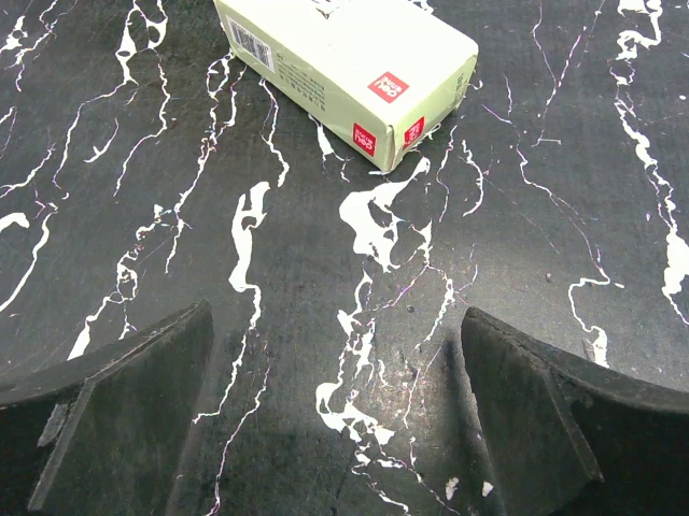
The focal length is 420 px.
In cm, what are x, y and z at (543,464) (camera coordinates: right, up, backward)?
(4.3, -4.3, -8.8)

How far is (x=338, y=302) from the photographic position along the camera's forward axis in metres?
0.168

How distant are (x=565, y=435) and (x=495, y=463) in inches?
1.69

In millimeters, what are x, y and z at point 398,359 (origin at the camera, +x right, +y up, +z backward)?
(23, -37, -159)

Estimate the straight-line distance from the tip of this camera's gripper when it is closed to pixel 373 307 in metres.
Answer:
0.024

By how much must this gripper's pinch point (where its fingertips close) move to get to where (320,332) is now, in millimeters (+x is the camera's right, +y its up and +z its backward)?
(-5, -9, -15)

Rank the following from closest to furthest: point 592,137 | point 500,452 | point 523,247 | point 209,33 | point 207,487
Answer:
point 500,452
point 207,487
point 523,247
point 592,137
point 209,33

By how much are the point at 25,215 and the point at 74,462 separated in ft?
0.530

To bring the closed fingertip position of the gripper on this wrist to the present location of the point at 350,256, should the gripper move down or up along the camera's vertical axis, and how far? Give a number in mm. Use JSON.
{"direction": "up", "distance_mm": 21}

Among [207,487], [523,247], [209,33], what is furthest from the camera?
[209,33]

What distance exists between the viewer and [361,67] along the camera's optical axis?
171 millimetres

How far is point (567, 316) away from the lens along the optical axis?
16.2cm

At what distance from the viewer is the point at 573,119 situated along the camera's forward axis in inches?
7.85

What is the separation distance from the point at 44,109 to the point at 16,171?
0.038 metres

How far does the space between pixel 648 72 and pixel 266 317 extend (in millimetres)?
222

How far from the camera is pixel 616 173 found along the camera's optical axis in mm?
187

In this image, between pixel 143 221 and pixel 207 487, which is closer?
pixel 207 487

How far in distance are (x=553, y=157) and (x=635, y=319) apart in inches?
3.07

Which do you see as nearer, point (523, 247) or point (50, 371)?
point (50, 371)

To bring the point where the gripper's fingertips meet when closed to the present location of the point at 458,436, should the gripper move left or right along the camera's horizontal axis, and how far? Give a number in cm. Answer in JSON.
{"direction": "right", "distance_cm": 4.4}

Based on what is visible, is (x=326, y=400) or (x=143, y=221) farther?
(x=143, y=221)

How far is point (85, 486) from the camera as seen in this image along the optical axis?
7.8cm

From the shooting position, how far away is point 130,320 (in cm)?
16.9

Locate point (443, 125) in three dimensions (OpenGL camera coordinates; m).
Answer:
(0.051, 0.065, -0.200)

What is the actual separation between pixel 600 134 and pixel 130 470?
0.736ft

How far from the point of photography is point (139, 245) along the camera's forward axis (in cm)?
18.2

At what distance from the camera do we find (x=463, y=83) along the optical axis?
18.3 centimetres
